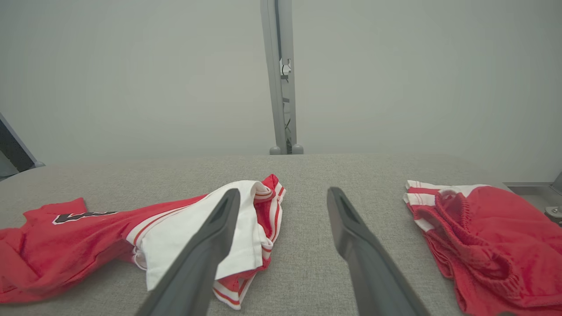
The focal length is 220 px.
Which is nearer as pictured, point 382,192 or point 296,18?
point 382,192

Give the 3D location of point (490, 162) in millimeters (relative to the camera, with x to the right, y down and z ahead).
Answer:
(712, -45, 712)

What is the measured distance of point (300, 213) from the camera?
0.29 metres

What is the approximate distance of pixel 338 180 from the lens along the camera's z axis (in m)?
0.35

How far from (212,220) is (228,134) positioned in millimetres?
686

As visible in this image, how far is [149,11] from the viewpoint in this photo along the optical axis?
21.45 inches

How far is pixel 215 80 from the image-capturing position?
2.088ft

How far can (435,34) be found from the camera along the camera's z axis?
0.53 meters

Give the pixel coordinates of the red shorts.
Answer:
(483, 237)

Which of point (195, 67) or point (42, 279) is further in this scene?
point (195, 67)

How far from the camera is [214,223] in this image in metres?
0.08

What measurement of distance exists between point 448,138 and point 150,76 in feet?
3.08

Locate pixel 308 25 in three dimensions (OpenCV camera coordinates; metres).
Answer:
(0.071, -0.383, 0.547)

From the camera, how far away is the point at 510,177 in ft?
2.40

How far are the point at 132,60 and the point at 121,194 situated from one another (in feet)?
1.57

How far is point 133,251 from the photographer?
0.22m

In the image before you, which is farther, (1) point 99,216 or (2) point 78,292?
(1) point 99,216

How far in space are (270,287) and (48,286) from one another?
0.21 metres
